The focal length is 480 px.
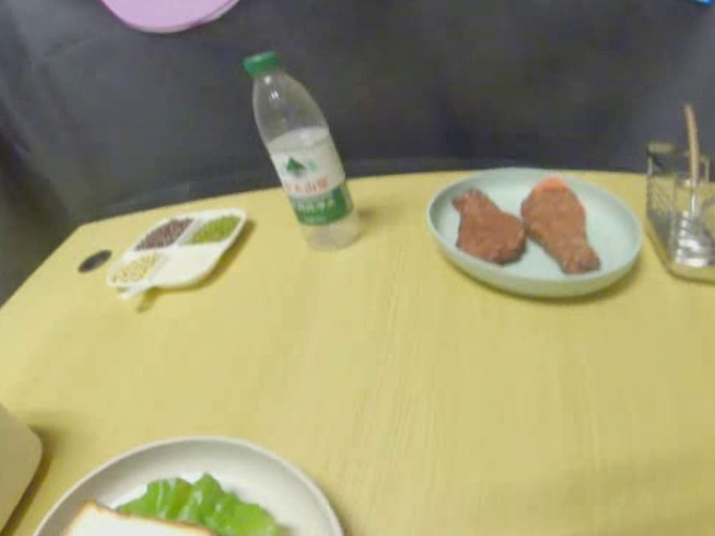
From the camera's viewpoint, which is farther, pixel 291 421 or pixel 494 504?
pixel 291 421

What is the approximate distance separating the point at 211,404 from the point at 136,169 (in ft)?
1.993

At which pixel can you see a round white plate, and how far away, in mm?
(277, 478), 248 mm

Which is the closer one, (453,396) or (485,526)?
(485,526)

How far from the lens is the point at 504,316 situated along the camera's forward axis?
366 millimetres

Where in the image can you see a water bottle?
[306,158]

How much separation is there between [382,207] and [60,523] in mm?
484

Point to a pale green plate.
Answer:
(610, 252)

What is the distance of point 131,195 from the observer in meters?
0.806

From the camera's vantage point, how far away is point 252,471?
255 millimetres

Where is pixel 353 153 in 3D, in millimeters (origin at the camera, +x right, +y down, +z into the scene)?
(3, -196, 704)

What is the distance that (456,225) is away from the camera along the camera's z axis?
0.468m

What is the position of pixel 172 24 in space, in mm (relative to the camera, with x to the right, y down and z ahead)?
(-221, -431, 586)

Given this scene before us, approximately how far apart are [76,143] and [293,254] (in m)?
0.546

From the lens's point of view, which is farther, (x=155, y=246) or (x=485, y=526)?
(x=155, y=246)

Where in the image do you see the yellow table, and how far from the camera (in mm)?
(495,412), 286 mm

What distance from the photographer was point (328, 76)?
0.625 metres

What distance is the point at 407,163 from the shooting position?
69.9cm

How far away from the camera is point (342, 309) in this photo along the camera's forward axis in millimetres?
404

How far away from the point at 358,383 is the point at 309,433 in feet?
0.178

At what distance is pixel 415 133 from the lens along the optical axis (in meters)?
0.663
